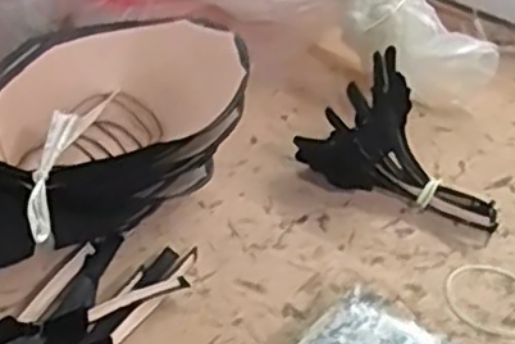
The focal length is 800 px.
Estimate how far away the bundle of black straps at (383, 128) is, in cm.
62.8
